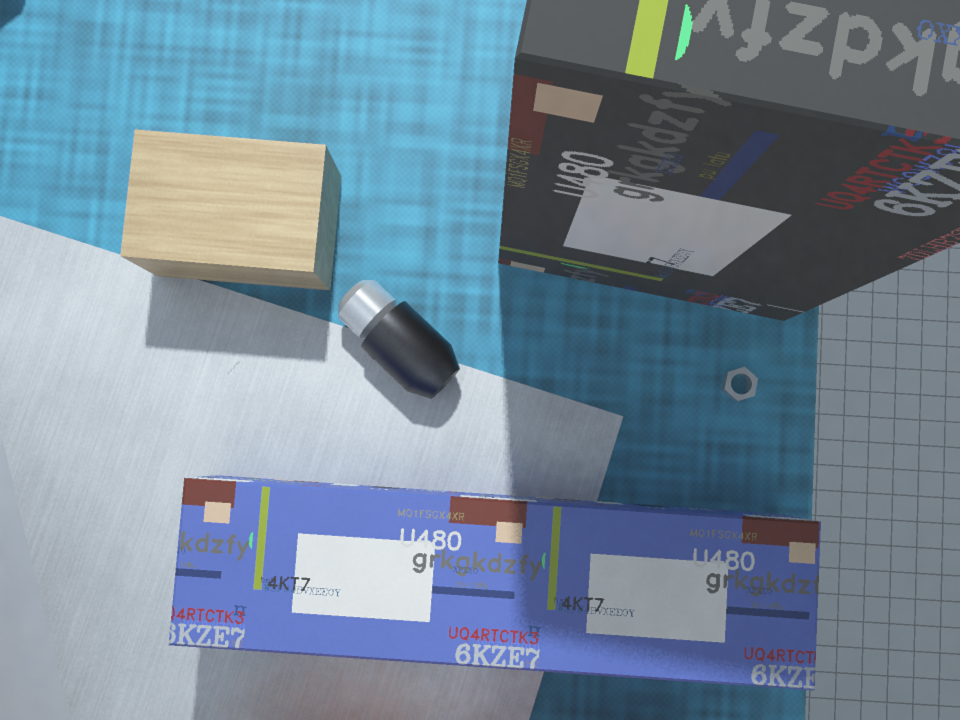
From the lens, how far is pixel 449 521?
11.54 inches

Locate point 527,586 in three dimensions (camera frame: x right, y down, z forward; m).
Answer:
(0.013, 0.063, 0.292)

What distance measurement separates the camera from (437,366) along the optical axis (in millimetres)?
316

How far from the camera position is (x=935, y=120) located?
0.530 ft

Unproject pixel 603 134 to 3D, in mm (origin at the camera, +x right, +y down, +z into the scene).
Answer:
(22, -41, 191)

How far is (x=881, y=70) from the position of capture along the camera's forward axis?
0.533 feet

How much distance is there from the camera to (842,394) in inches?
46.79

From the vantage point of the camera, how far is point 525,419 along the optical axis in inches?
13.13

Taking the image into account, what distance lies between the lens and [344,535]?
0.961ft

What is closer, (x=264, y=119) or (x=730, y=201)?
(x=730, y=201)

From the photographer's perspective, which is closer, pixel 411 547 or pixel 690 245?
pixel 690 245

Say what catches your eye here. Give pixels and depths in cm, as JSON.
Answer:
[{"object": "plug", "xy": [399, 339], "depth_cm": 31.6}, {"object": "nut", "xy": [748, 377], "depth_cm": 33.2}]

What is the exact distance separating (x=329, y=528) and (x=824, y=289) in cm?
14.9

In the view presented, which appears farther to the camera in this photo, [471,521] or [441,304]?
[441,304]

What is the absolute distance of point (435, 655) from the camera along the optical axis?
290 mm

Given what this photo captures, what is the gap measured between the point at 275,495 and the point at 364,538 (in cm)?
2.8

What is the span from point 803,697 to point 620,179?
0.636 ft

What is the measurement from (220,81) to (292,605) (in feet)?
0.561
